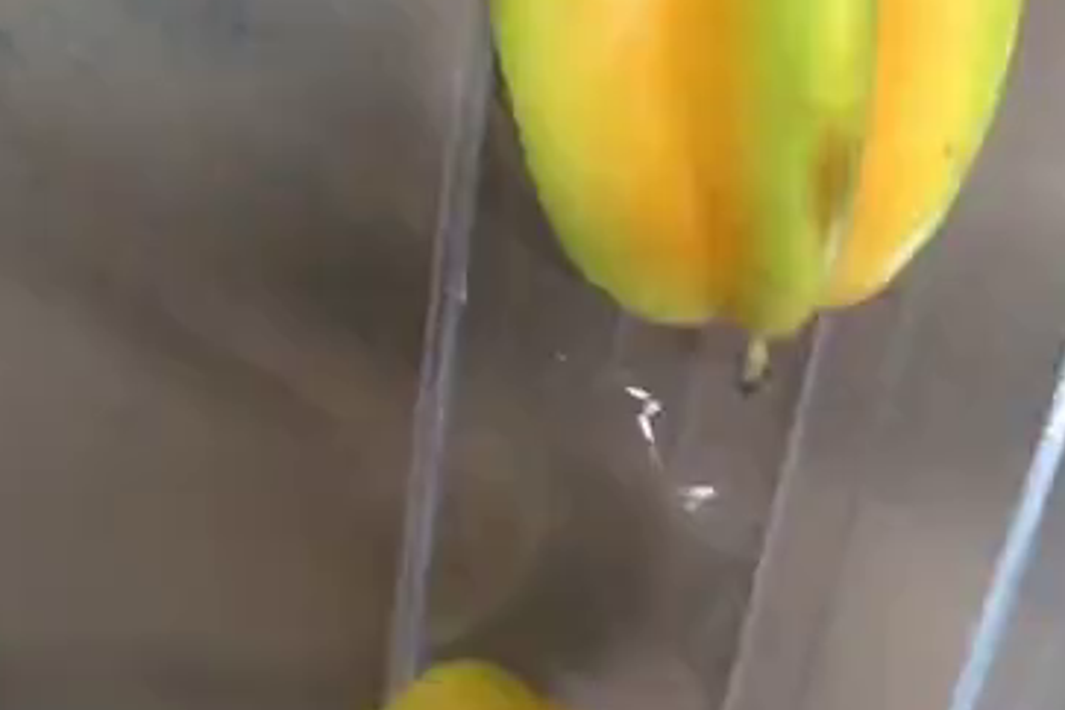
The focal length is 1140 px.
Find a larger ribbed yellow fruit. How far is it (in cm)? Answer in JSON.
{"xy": [758, 7], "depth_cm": 12.9}
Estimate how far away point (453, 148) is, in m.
0.19
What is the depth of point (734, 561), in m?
0.23
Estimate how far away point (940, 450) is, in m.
0.23
